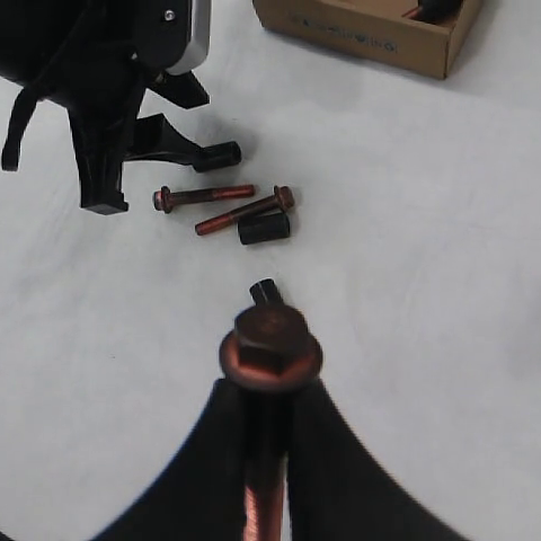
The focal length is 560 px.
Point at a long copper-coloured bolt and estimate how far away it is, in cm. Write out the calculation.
Location: (283, 200)
Edge pixels: (204, 221), (292, 195)
Size in the image = sqrt((292 - 204)**2 + (221 - 195)**2) = 92 px
True size ~ 6.5 cm
Depth = focal length * true size / size in the image = 560 * 6.5 / 92 = 39.6 cm
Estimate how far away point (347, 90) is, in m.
0.394
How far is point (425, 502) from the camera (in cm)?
31.9
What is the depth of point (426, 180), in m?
0.365
